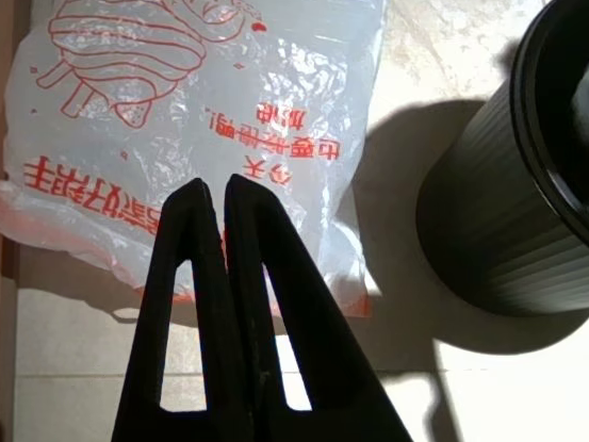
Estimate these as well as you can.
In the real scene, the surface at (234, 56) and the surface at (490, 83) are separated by 35.4 centimeters, point to point.
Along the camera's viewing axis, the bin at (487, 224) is 63.4 centimeters out.
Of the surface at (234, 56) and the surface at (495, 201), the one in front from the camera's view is the surface at (495, 201).
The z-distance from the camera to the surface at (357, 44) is 79.6 centimeters.
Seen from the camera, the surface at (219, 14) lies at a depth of 72.2 centimeters.
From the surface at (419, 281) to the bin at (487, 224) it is 17.9 centimeters.
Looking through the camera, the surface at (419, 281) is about 79.9 centimeters away.
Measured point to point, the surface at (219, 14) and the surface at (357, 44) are 16.1 centimeters apart.
